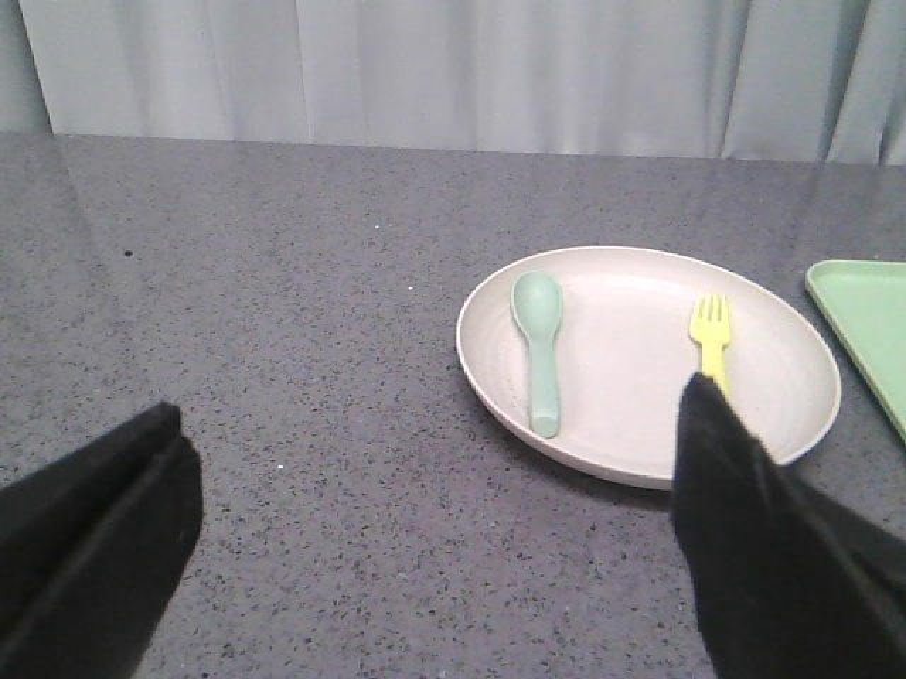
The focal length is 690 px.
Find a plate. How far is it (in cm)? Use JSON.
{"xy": [627, 354], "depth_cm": 45.7}
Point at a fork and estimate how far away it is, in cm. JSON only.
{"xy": [709, 326], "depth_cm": 46.6}
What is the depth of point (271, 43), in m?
0.698
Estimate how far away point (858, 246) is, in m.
0.583
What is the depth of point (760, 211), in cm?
63.6
